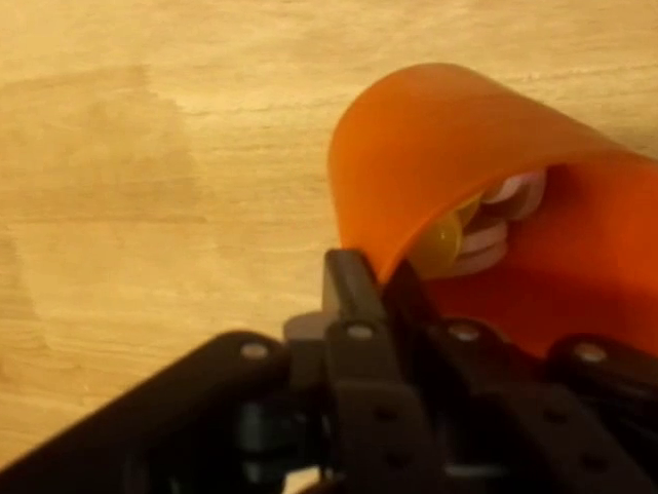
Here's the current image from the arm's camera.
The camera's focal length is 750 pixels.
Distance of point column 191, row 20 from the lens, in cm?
Approximately 39.1 cm.
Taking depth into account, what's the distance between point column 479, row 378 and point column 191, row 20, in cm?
Around 32.3 cm.
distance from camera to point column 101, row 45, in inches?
About 16.2 in.
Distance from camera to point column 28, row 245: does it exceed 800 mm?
no
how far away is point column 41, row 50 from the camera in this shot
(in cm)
42.4 cm, roughly.
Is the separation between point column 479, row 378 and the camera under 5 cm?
no
